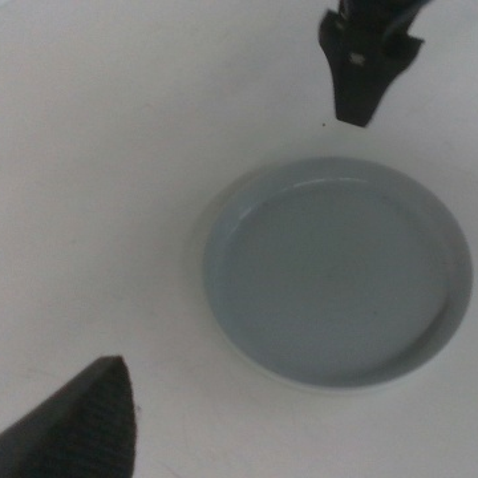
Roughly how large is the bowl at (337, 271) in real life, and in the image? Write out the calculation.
Physical span: about 18.8 cm
Edges: (203, 273), (470, 273)
Apparent span = 470 - 203 = 267 px
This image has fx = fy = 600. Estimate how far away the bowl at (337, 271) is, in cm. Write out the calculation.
Distance = focal length * physical span / apparent span = 600 * 18.8 / 267 = 42.2 cm
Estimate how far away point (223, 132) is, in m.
0.55
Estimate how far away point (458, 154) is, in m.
0.52
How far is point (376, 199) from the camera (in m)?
0.48
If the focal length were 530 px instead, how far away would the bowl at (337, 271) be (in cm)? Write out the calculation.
Distance = focal length * physical span / apparent span = 530 * 18.8 / 267 = 37.3 cm
